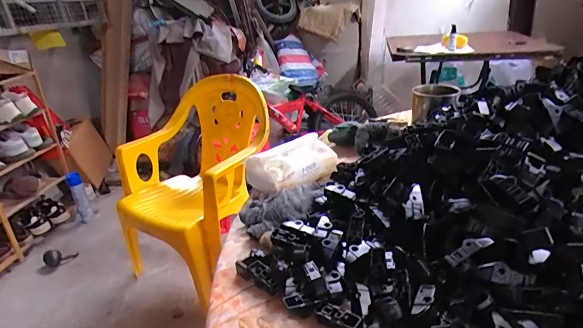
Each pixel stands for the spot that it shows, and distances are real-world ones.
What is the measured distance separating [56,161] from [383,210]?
69.93 inches

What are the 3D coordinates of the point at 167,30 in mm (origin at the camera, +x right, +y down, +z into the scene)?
(-740, -801, 2186)

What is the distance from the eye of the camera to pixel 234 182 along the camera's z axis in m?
1.408

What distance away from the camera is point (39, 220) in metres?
1.658

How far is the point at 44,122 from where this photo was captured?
5.032 ft

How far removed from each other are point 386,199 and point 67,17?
1.286 metres

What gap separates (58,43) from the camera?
4.630 ft

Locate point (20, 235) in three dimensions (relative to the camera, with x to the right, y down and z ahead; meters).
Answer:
(-1.200, 0.315, 1.616)

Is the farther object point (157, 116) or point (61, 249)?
point (157, 116)

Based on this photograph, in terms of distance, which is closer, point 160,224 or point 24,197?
point 160,224

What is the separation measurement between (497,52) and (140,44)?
1.952 meters

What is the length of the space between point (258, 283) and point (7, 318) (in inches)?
54.43

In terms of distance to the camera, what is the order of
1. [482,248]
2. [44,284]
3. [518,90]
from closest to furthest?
[482,248] < [518,90] < [44,284]

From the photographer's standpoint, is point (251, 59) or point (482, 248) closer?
point (482, 248)

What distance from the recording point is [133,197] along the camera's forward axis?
134.9 cm

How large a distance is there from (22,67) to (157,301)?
986mm

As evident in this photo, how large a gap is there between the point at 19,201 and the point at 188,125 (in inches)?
34.51

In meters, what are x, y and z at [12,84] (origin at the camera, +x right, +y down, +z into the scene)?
(-1.035, -0.295, 1.355)

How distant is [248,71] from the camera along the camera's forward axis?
226.5 centimetres

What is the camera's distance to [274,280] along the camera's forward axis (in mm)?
411

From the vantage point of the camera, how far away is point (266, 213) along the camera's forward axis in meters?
0.517

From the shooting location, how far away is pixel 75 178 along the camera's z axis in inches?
67.04

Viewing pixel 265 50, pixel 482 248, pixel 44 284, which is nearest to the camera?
pixel 482 248
